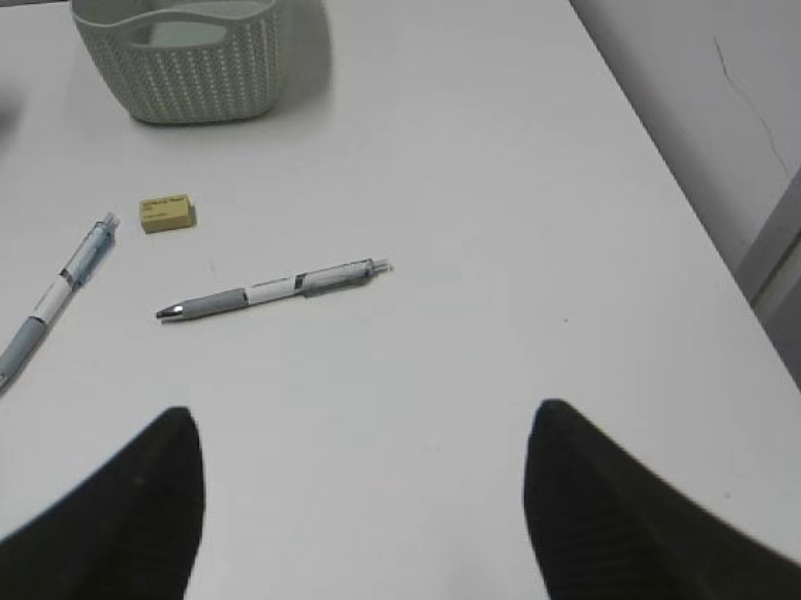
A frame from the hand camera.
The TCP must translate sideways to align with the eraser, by 126 mm left.
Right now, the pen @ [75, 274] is 365 mm from the gripper tips.
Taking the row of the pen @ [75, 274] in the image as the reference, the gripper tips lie below it.
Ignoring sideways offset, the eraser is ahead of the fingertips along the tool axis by 352 mm.
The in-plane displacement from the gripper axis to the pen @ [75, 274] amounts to 176 mm left and 84 mm down.
